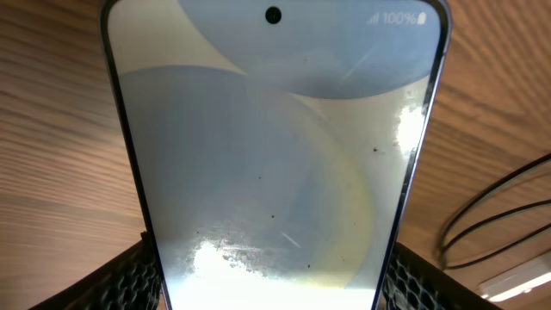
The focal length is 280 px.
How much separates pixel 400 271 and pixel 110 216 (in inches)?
6.83

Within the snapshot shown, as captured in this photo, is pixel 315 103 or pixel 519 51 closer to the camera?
pixel 315 103

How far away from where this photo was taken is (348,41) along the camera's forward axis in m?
0.06

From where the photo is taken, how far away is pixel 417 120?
6.7 cm

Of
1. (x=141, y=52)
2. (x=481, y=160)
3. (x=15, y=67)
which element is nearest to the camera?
(x=141, y=52)

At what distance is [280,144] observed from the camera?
70mm

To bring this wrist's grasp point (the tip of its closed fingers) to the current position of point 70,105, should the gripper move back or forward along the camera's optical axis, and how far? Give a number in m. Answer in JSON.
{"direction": "forward", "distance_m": 0.028}

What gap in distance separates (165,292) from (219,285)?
1.9 centimetres

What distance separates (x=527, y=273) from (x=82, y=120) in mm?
604

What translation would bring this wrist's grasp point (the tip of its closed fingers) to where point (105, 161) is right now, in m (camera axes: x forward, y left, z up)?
(0.053, 0.090, 0.031)

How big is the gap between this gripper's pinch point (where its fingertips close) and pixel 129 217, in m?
0.13

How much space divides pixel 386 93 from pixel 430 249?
32.4 centimetres

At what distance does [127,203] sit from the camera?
6.85 inches

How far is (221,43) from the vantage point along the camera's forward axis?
0.197ft

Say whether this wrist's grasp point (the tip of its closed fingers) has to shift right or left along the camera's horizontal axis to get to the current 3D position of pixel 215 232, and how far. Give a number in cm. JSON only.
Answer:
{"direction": "left", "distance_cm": 1.7}

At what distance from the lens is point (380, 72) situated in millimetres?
62

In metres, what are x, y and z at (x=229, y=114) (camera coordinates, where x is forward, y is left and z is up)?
(0.067, 0.011, 0.010)

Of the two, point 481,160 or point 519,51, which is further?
point 481,160

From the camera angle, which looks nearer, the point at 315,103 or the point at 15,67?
the point at 315,103

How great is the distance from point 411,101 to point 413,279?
47 millimetres

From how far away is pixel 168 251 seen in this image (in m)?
0.09

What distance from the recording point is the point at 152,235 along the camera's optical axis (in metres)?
0.08

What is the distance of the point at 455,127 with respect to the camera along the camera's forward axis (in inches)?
7.22

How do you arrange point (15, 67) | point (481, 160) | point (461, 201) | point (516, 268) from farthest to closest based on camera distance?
point (516, 268), point (461, 201), point (481, 160), point (15, 67)

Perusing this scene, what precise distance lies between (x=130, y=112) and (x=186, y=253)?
0.04m

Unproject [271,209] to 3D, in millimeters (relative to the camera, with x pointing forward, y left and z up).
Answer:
(79, 1, -15)

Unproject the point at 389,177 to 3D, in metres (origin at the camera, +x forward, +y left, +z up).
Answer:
(0.074, -0.030, -0.006)
